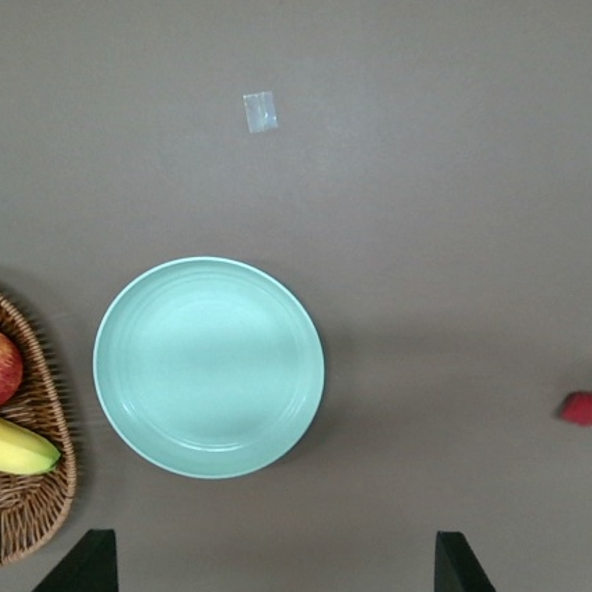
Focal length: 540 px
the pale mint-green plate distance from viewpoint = 48 centimeters
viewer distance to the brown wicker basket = 50 centimeters
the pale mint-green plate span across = 20 centimeters
